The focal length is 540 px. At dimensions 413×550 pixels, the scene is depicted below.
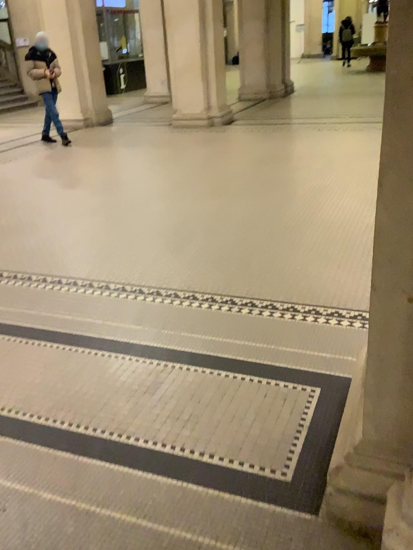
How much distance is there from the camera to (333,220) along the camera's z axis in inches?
175

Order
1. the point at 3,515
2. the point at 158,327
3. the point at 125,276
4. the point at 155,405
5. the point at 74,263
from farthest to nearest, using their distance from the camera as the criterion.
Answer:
the point at 74,263, the point at 125,276, the point at 158,327, the point at 155,405, the point at 3,515

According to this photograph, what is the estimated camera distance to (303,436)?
2.13 meters

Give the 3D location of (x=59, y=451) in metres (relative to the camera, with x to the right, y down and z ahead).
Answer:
(-0.58, 0.70, 2.13)

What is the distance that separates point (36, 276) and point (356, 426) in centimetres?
267

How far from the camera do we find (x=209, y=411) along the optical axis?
7.61ft

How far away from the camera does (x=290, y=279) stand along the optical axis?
350 centimetres

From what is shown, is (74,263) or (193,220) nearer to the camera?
(74,263)

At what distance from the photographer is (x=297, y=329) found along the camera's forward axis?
9.52 feet

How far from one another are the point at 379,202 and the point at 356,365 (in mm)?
1208

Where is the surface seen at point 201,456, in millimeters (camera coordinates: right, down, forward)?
(-19, 693, 2066)

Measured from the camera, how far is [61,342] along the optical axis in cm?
295

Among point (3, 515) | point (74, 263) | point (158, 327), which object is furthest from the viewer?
point (74, 263)

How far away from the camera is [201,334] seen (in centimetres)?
293

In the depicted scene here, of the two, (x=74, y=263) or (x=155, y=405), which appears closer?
(x=155, y=405)

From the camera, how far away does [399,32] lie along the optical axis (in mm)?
1233

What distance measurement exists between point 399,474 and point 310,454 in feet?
1.47

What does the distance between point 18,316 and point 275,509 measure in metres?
2.06

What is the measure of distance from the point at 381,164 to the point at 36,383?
6.32 ft

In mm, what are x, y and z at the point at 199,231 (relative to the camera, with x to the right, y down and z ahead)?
(-62, -366, 4471)

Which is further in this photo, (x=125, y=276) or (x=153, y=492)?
(x=125, y=276)

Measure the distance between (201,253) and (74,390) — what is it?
175 centimetres

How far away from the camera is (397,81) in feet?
4.13
